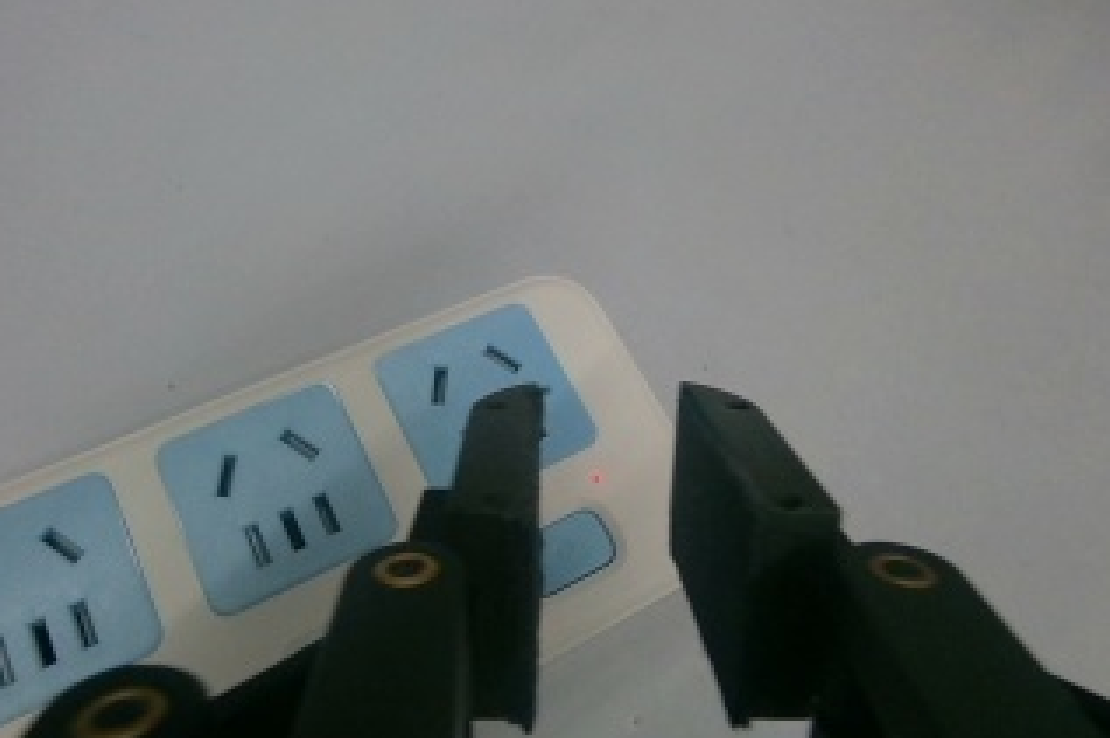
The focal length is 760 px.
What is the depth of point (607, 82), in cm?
22.5
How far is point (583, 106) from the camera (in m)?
0.220
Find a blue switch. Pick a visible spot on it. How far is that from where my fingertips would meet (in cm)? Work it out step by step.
Where the fingertips would meet: pixel (604, 449), depth ~ 11.4 cm
Blue switch: pixel (579, 550), depth ~ 14.2 cm
Forward = object depth - fingertip depth = 14.2 - 11.4 = 2.8 cm
Right of the fingertips ~ -0.2 cm
Down from the fingertips ~ 2.1 cm
Total distance = sqrt(forward**2 + right**2 + down**2) = sqrt(2.8**2 + (-0.2)**2 + 2.1**2) = 3.5 cm
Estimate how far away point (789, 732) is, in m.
0.164
